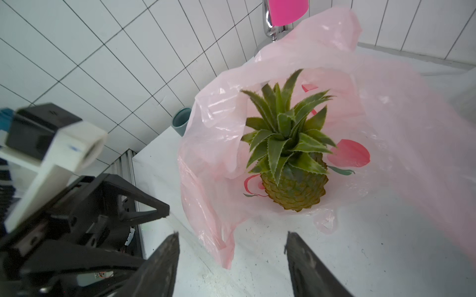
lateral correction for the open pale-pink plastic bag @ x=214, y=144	Left
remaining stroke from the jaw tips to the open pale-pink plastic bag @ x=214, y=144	0.12 metres
